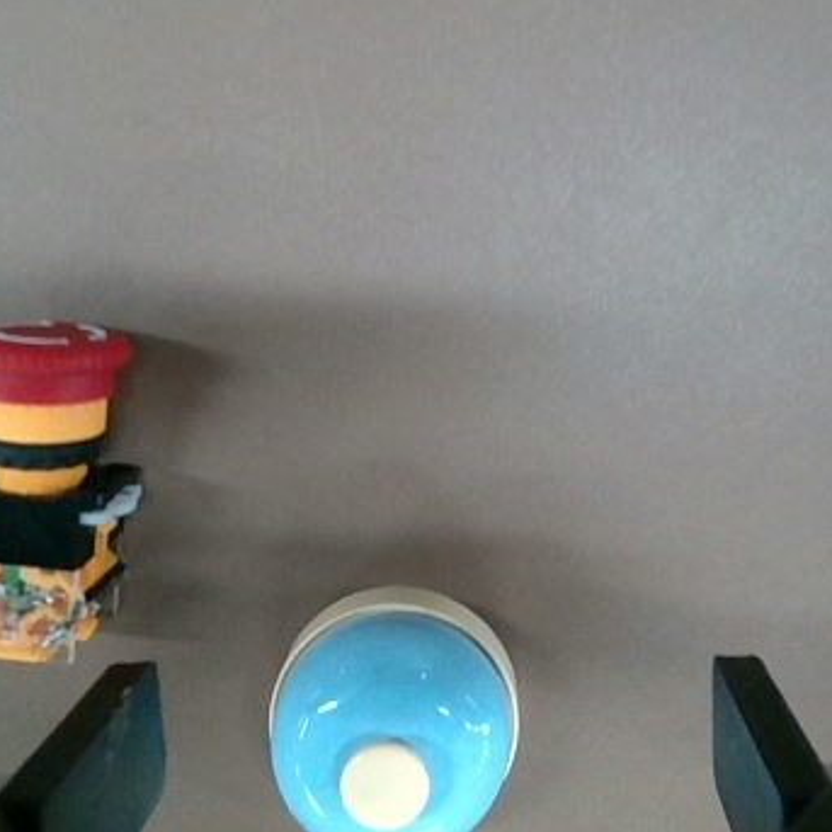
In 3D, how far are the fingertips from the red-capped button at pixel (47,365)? It's 0.114 metres.
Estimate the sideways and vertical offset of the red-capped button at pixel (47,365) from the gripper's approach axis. You'd move 0.090 metres left and 0.047 metres up.
